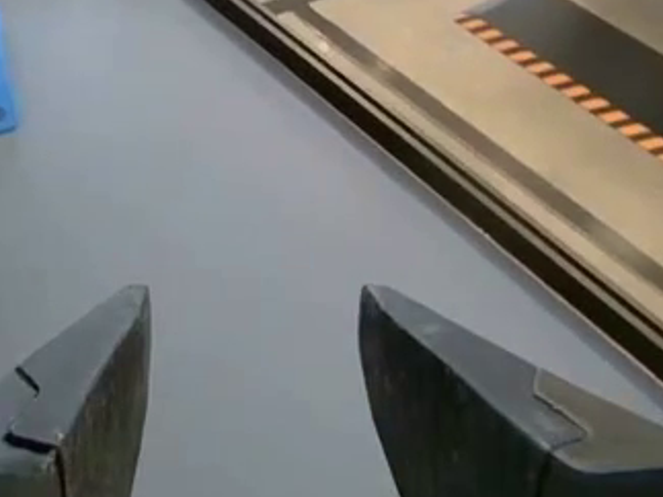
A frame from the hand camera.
Estimate how far the surface at column 471, row 450 lies from the surface at column 354, row 325 in the physical scene.
Options: 13 in | 6 in | 29 in | 64 in
Answer:
13 in
which one closer to camera, the surface at column 354, row 325 or the surface at column 579, row 175?
Options: the surface at column 579, row 175 | the surface at column 354, row 325
Answer:
the surface at column 354, row 325
How far does the camera sit from the surface at column 128, row 354?
Options: 6 in | 3 in
Answer:
3 in
